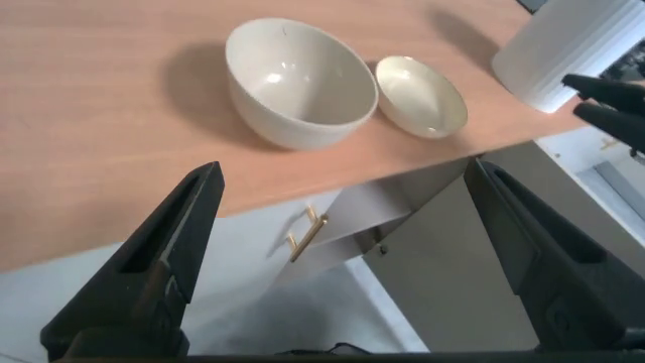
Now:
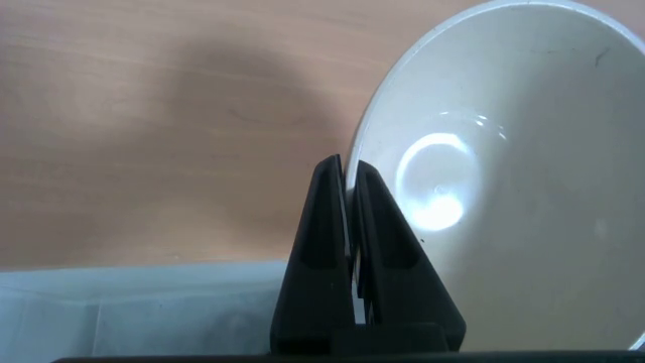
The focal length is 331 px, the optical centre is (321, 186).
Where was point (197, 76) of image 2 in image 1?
[173, 79]
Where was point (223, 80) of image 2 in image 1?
[192, 79]
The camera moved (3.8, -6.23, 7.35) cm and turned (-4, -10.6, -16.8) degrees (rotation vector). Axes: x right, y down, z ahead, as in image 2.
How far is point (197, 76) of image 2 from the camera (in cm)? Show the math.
In image 1: (173, 79)
Lens distortion: small
With the camera's turn undone = (173, 79) rotated by (4, 10.6, 16.8) degrees = (276, 31)
Parallax in x = 276 - 197 = 79 px
Pixels from centre = 276 - 321 = -45 px
Depth = (focal length * move right - pixels from centre * move ahead) / parallax = (331 * 3.8 - (-45) * 7.35) / 79 = (1257.8 - (-330.75)) / 79 = 1588.55 / 79 = 20.1 cm
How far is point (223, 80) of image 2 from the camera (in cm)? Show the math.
In image 1: (192, 79)
Lens distortion: small
With the camera's turn undone = (192, 79) rotated by (4, 10.6, 16.8) degrees = (293, 35)
Parallax in x = 293 - 223 = 70 px
Pixels from centre = 293 - 321 = -28 px
Depth = (focal length * move right - pixels from centre * move ahead) / parallax = (331 * 3.8 - (-28) * 7.35) / 70 = (1257.8 - (-205.8)) / 70 = 1463.6 / 70 = 20.9 cm
